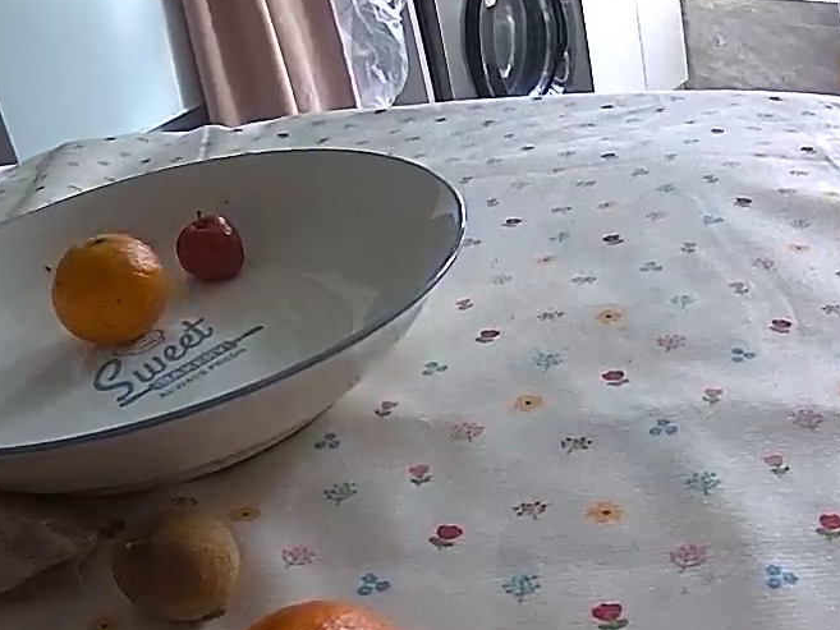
> Flicking between left and right images of a stereo camera here, which would appear to jump more: the small red fruit near (209, 245) or the brown round fruit near (179, 562)?
The brown round fruit.
> Suppose a depth sensor read the brown round fruit near (179, 562) as exactly as far away as the small red fruit near (209, 245), and the reading for the small red fruit near (209, 245) was accurate. Was the reading for the brown round fruit near (179, 562) too low or too high?
Too high.
> Is a right pan the correct fix for the brown round fruit near (179, 562) being off-centre?
No.
> Relative to the flowered cloth near (774, 446), is the camera's pointing error a leftward one?
Yes.
